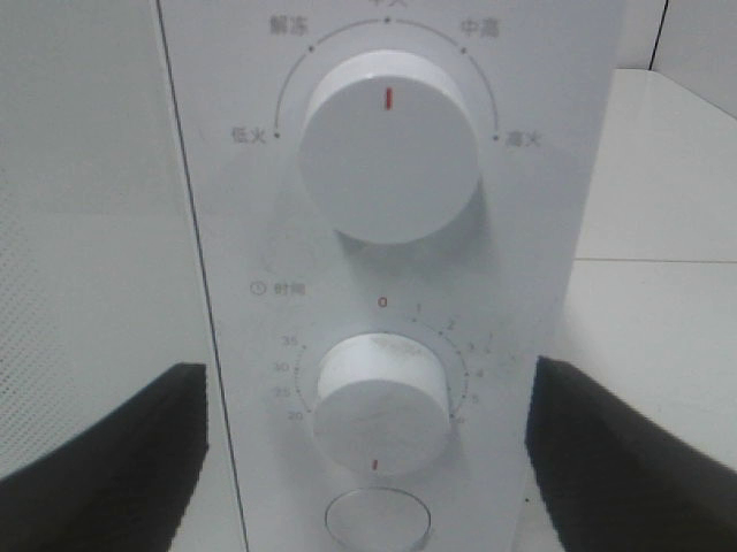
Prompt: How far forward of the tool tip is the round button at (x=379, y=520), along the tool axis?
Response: About 47 millimetres along the axis.

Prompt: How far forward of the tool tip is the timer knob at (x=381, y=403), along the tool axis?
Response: About 20 millimetres along the axis.

